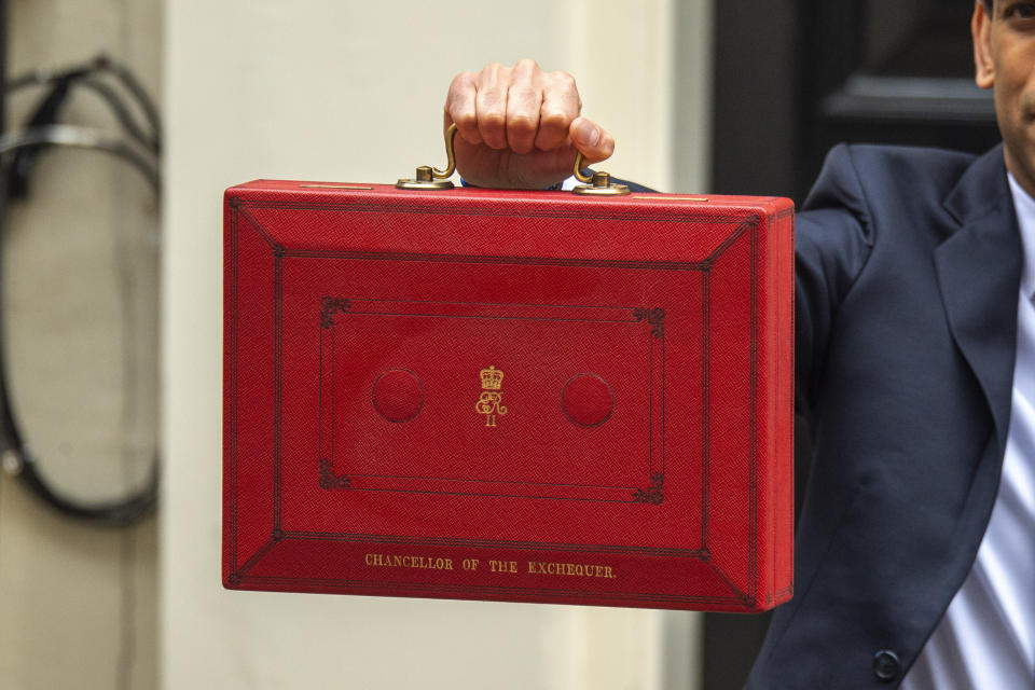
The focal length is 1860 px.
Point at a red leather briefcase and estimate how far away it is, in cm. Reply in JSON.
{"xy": [508, 396], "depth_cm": 129.2}
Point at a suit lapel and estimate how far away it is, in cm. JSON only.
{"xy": [984, 280], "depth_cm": 146.6}
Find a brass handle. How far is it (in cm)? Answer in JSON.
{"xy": [443, 181], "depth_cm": 133.2}
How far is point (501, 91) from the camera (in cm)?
133.4
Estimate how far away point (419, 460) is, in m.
1.30
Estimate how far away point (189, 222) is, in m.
2.03
